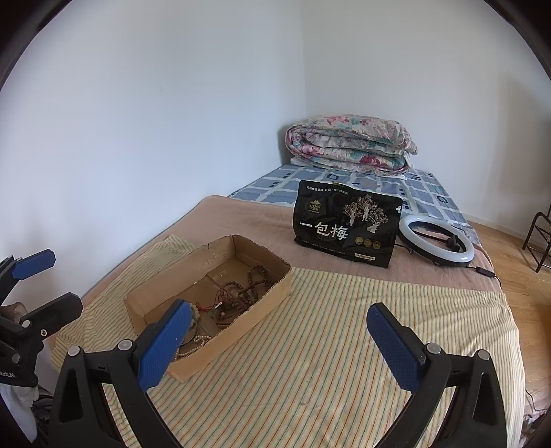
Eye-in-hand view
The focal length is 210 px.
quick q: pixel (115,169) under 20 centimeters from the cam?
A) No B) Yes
A
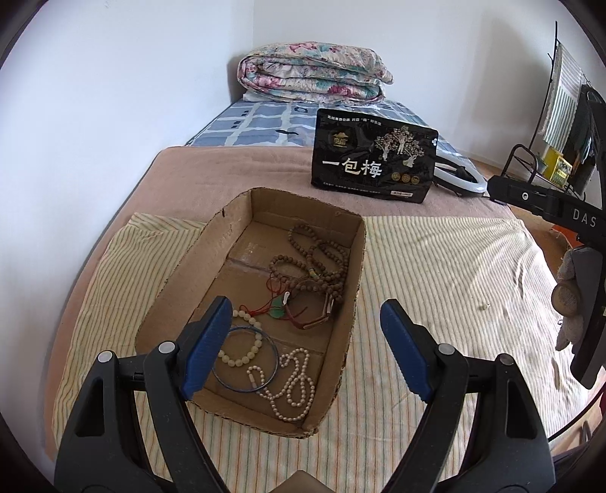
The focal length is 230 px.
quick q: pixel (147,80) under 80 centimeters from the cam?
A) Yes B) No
A
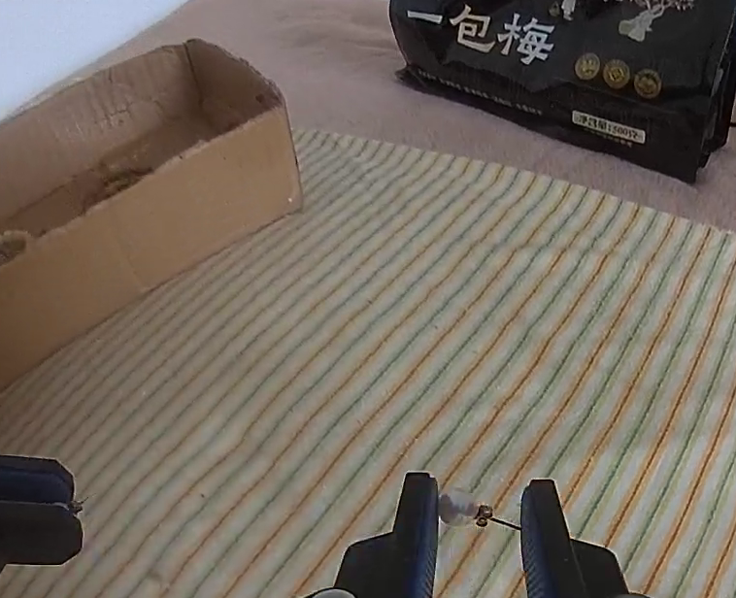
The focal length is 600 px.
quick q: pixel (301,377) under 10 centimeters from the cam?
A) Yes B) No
B
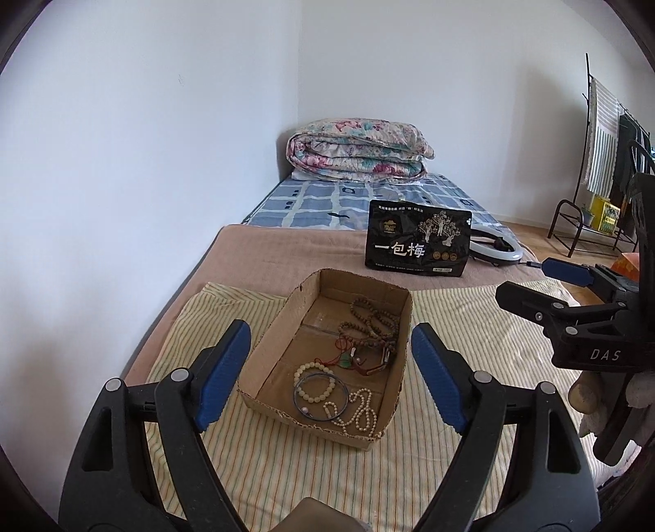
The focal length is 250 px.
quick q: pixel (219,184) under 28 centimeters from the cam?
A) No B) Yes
A
